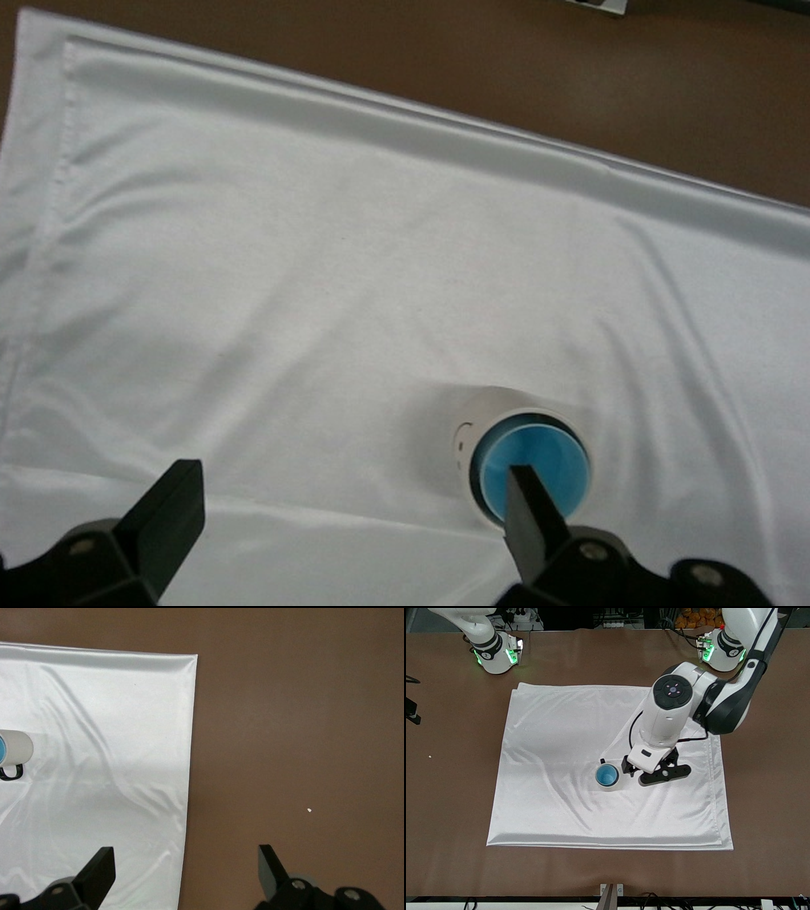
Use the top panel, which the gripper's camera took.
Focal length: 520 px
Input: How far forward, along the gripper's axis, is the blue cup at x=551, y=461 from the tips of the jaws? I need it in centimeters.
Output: Approximately 17.3cm.
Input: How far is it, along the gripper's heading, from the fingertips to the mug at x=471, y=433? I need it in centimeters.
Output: 20.4cm in the pointing direction.
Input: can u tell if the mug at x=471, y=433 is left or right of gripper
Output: Right, that's it.
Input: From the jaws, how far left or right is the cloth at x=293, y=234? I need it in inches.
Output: I'd say 2.8in to the left.
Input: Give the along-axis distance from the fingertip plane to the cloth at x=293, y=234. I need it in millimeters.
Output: Still 277mm.
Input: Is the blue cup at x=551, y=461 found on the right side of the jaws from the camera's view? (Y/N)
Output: Y
